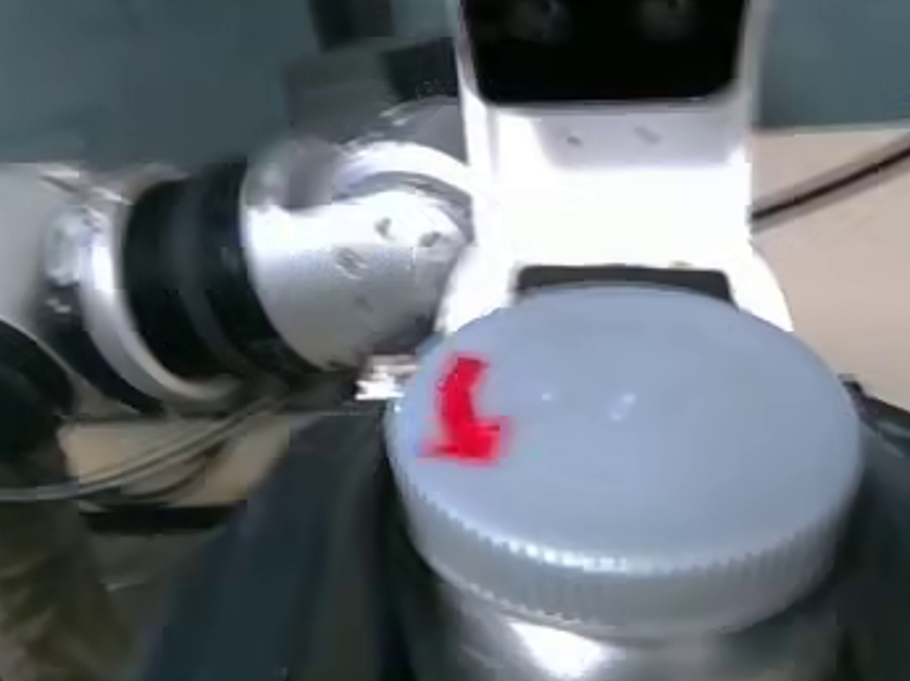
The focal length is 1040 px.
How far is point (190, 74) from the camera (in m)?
1.291
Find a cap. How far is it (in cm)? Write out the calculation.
Location: (622, 437)
Edge pixels: (393, 465), (863, 465)
Apparent size = 863 - 393 = 470 px
Actual size ≈ 4.7 cm
Distance from the camera = focal length * actual size / apparent size = 1040 * 4.7 / 470 = 10.4 cm
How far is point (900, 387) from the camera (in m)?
0.442
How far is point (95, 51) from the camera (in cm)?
129.0
